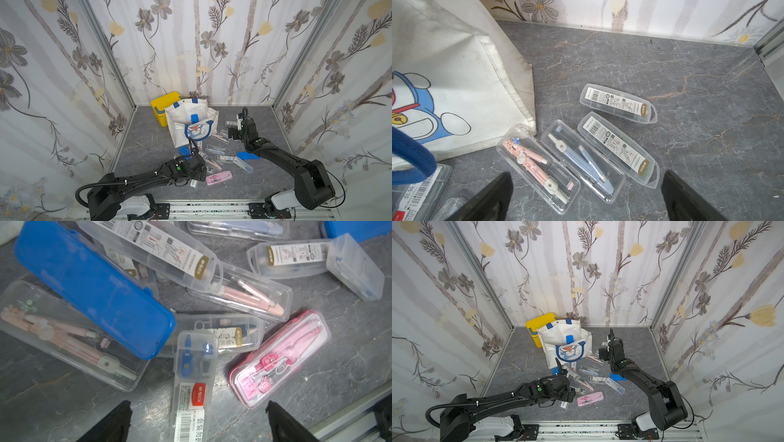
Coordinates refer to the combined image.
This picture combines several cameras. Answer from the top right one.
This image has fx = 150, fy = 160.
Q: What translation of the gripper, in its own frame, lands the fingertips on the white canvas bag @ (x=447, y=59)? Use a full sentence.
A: In the tool frame, the white canvas bag @ (x=447, y=59) is offset from the fingertips by 123 mm to the left, 55 mm up and 71 mm forward.
